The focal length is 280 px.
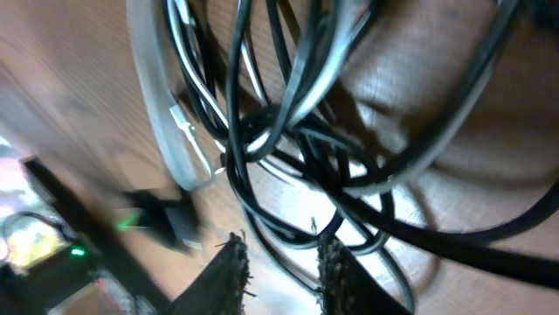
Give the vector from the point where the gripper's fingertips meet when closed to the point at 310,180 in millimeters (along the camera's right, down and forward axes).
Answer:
(16, -23, 39)

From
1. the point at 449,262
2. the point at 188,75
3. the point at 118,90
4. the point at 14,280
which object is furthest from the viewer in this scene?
the point at 14,280

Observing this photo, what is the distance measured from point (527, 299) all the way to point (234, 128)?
0.450 ft

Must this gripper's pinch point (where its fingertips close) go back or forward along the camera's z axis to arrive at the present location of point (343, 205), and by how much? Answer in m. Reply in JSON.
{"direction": "forward", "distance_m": 0.027}

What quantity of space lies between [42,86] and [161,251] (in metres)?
0.229

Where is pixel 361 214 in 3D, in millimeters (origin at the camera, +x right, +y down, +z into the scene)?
(35, 25, 119)

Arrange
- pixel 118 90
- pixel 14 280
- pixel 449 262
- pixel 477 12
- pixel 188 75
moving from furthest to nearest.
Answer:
pixel 14 280 > pixel 118 90 > pixel 188 75 > pixel 449 262 > pixel 477 12

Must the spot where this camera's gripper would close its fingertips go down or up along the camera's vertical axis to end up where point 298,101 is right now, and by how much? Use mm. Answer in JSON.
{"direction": "up", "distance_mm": 57}

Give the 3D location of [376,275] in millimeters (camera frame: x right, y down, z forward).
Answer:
(50, 60, 142)

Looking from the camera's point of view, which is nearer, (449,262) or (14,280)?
(449,262)

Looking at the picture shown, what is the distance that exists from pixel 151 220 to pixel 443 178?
24.9 centimetres

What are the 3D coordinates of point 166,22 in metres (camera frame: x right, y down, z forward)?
(-0.057, -0.069, 0.145)

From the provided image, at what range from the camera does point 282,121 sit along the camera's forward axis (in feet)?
0.389

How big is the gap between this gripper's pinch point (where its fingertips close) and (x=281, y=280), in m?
0.108

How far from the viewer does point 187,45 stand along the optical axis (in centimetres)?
14.3

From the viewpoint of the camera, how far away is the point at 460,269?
0.116 metres

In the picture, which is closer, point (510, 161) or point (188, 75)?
point (510, 161)

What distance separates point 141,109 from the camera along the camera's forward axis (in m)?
0.212

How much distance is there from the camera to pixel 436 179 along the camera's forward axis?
10.8 cm

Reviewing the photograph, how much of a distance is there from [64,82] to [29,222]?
0.849 ft

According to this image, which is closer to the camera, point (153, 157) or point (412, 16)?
point (412, 16)

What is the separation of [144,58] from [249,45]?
0.299 ft

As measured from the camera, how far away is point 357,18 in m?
0.103

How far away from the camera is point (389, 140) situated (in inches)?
4.44

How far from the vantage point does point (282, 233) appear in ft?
0.528

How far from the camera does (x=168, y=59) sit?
17.2 centimetres

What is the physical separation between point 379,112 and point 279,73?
0.049 meters
